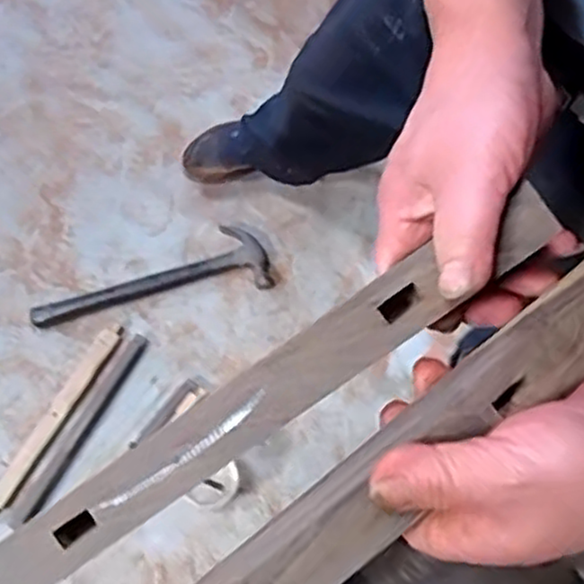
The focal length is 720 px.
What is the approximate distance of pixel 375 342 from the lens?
0.320m

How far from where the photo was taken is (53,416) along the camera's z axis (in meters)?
1.156

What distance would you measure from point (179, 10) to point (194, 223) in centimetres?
47.6

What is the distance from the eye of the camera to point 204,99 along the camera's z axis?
4.532 feet

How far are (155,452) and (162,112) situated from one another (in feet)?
3.725

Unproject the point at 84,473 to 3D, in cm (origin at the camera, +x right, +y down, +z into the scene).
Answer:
(-33.1, 29.1, 113.2)

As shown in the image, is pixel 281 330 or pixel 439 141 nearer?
pixel 439 141

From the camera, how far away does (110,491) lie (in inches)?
12.69

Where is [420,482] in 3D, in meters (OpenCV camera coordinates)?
(0.051, 0.075, 0.284)

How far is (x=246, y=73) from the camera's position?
1412 mm

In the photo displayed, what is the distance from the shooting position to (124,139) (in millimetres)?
1351

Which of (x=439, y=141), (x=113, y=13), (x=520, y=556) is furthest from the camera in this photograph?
(x=113, y=13)

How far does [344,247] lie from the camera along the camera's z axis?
1.279 m

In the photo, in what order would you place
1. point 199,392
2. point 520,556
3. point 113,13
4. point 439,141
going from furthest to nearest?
1. point 113,13
2. point 199,392
3. point 439,141
4. point 520,556

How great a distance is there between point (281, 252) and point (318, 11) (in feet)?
1.722

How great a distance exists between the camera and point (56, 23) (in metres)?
1.418

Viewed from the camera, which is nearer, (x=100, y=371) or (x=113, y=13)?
(x=100, y=371)

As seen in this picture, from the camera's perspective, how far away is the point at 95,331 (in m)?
1.222

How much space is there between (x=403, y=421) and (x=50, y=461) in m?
0.947

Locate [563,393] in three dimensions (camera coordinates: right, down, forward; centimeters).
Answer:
(11.4, 4.3, 30.6)

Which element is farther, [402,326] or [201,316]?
[201,316]

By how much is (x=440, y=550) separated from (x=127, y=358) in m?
0.955

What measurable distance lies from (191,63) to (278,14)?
20.6 centimetres
